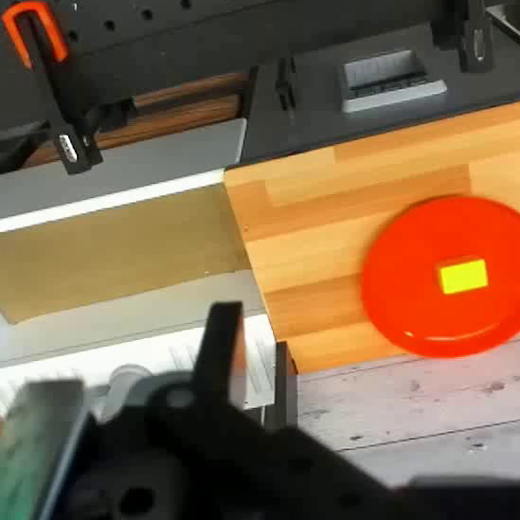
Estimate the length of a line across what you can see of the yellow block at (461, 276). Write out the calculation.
Physical size ≈ 4.6 cm
Edges: (441, 281), (486, 272)
Size in the image = √((486 - 441)² + (281 - 272)²) = 46 px
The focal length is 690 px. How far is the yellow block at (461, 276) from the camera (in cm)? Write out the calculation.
Depth = focal length × physical size / size in the image = 690 × 4.6 / 46 = 69.0 cm
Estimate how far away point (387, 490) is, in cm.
8.7
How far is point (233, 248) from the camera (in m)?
0.798
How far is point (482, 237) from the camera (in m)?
0.674
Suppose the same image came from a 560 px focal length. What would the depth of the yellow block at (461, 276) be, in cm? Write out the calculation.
Depth = focal length × physical size / size in the image = 560 × 4.6 / 46 = 56.0 cm
